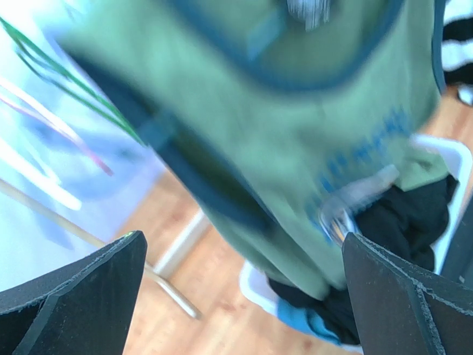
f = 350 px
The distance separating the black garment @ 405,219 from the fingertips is 37.6 cm.
